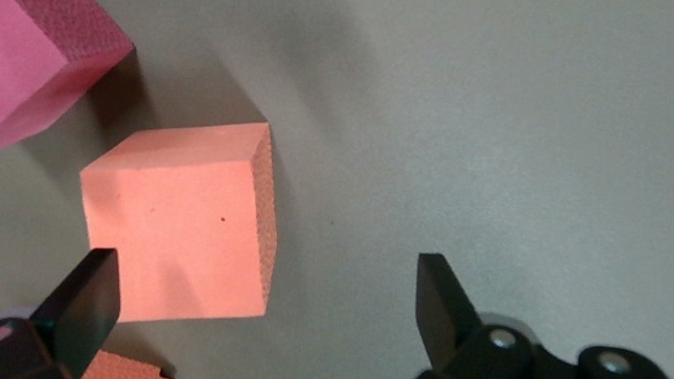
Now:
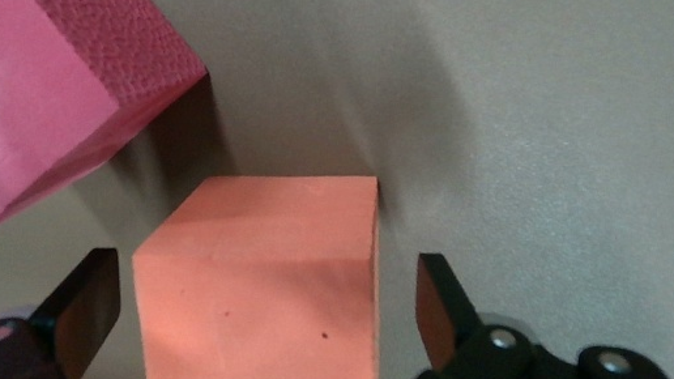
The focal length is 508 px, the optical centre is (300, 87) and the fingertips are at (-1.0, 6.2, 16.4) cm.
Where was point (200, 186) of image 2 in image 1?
[131, 135]
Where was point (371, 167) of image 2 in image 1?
[264, 116]
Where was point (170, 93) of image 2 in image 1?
[106, 59]
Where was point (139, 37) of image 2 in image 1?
[79, 16]
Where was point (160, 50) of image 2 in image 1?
[95, 27]
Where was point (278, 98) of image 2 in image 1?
[191, 65]
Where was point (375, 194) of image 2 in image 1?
[266, 133]
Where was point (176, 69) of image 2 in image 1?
[109, 42]
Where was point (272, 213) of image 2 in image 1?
[185, 145]
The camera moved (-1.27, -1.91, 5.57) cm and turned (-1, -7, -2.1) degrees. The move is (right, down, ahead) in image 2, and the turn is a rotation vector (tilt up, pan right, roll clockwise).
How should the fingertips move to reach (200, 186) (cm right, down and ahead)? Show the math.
In image 1: (131, 135)
Lens distortion: small
Corrected for the turn = (131, 135) rotated by (1, 7, 2.1) degrees = (196, 120)
Disparity in y = 120 - 186 = -66 px
Pixels from centre = 120 - 87 = 33 px
Depth = (focal length × move down - pixels from centre × move ahead) / disparity = (508 × (-1.91) - 33 × 5.57) / (-66) = (-970.28 - 183.81) / (-66) = -1154.09 / (-66) = 17.5 cm
Right of the camera = (x - centre x) × depth / focal length = (200 - 300) × 17.5 / 508 = -3.4 cm
Down from the camera = (y - centre y) × depth / focal length = (186 - 87) × 17.5 / 508 = 3.4 cm
Offset = (right, down, depth) - fingertips = (-3.4, 3.4, 17.5) - (-1.0, 6.2, 16.4) = (-2.4, -2.8, 1.1) cm
Is that point where the fingertips would close? no
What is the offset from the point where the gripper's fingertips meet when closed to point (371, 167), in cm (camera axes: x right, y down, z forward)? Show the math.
In image 1: (264, 116)
Lens distortion: small
Corrected for the turn = (264, 116) rotated by (1, 7, 2.1) degrees = (325, 107)
Disparity in y = 107 - 167 = -60 px
Pixels from centre = 107 - 87 = 20 px
Depth = (focal length × move down - pixels from centre × move ahead) / disparity = (508 × (-1.91) - 20 × 5.57) / (-60) = (-970.28 - 111.4) / (-60) = -1081.68 / (-60) = 18.0 cm
Right of the camera = (x - centre x) × depth / focal length = (371 - 300) × 18.0 / 508 = 2.5 cm
Down from the camera = (y - centre y) × depth / focal length = (167 - 87) × 18.0 / 508 = 2.8 cm
Offset = (right, down, depth) - fingertips = (2.5, 2.8, 18.0) - (-1.0, 6.2, 16.4) = (3.5, -3.4, 1.6) cm
Is that point where the fingertips would close? no
